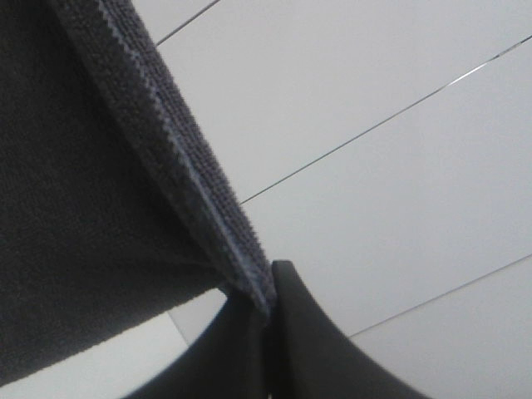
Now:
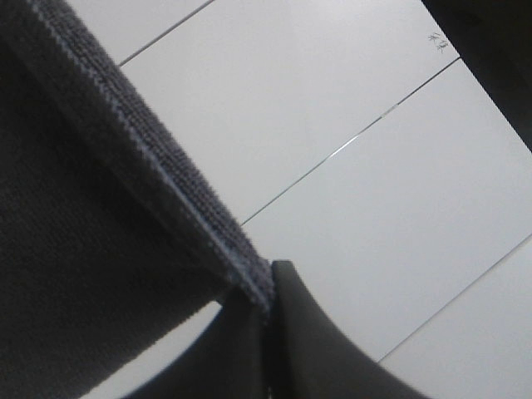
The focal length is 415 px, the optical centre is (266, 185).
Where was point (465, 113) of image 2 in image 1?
out of view
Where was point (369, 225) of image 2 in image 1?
[458, 171]
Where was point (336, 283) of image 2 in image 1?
[414, 218]
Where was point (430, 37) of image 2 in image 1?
out of view
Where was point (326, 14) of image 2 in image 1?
out of view
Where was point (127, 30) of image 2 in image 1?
out of view
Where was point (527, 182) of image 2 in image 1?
out of view
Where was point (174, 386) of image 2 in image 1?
on the gripper
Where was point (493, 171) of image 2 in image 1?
out of view
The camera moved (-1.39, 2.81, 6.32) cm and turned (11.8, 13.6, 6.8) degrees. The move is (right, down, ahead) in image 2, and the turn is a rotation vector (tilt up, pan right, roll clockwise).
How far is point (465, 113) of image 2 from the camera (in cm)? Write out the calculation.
Same point in image 1: out of view, so can't triangulate
Estimated depth ~ 59.4 cm
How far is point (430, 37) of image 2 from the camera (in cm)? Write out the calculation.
Same point in image 1: out of view, so can't triangulate
Estimated depth ~ 58.3 cm
